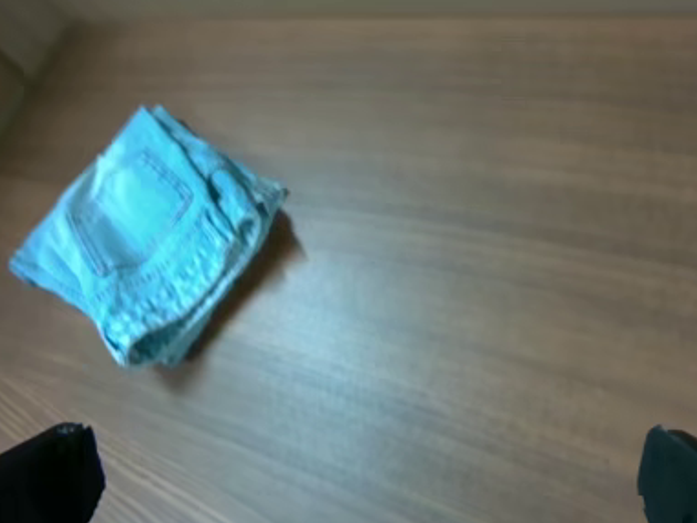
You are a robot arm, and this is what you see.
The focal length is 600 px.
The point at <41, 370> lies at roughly 25.1 in from the camera.
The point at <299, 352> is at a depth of 20.4 in.
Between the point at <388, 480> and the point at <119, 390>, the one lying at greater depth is the point at <119, 390>.
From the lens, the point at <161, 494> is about 20.4 in away.
